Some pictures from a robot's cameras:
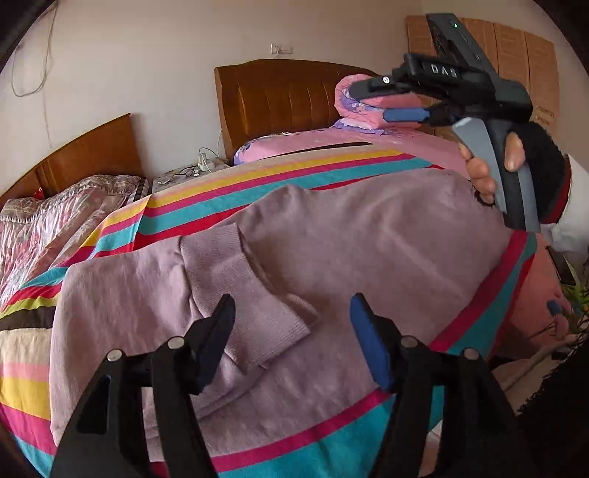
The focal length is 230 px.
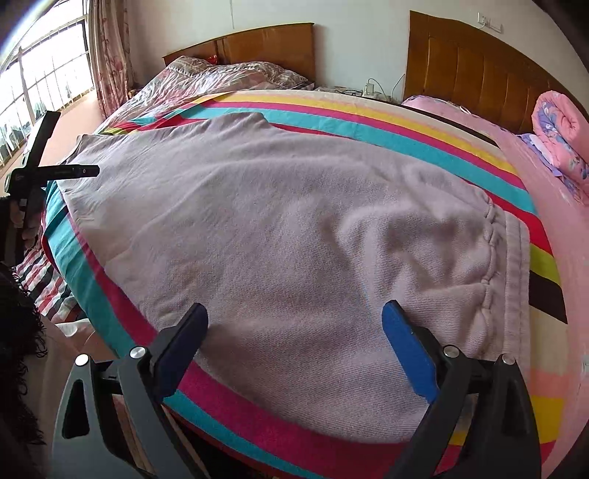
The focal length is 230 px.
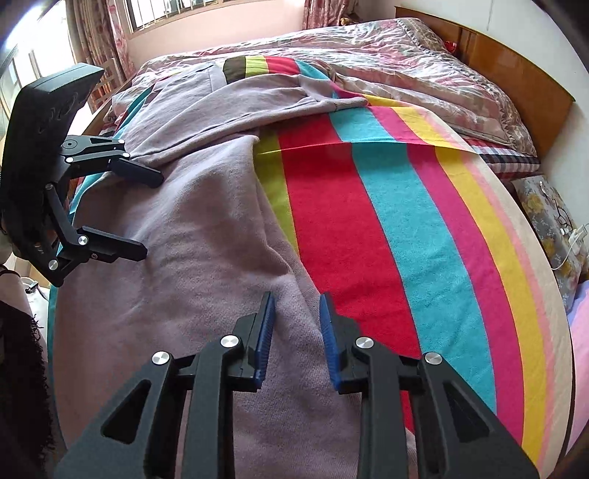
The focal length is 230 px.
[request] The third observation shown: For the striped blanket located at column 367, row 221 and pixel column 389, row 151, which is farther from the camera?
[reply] pixel column 389, row 151
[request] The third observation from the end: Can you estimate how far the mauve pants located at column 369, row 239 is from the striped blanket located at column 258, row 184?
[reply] about 269 mm
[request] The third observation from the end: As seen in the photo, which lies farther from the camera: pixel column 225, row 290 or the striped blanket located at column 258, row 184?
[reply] the striped blanket located at column 258, row 184
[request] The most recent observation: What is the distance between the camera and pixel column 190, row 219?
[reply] about 152 mm
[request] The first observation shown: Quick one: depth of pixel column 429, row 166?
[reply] about 519 mm
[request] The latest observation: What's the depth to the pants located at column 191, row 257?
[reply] about 142 mm
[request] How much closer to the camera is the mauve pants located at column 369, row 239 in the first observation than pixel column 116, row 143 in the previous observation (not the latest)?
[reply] 114 mm
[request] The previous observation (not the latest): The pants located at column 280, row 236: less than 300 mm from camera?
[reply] yep
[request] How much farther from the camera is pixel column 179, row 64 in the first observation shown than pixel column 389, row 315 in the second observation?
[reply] 917 mm
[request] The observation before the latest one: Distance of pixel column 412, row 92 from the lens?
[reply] about 1016 mm
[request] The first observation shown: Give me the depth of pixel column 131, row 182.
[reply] about 1096 mm
